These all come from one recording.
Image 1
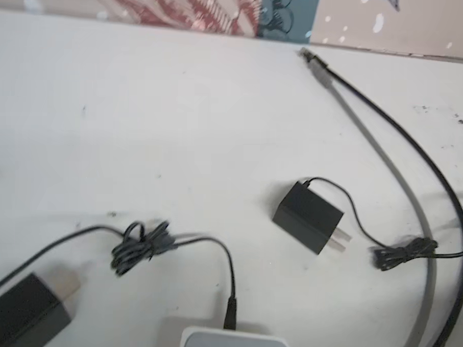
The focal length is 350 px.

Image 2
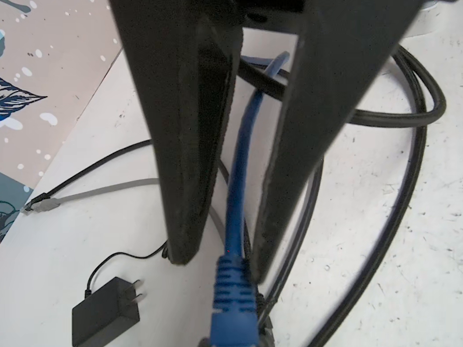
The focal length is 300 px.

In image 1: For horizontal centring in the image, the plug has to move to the left.
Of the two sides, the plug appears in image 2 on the left.
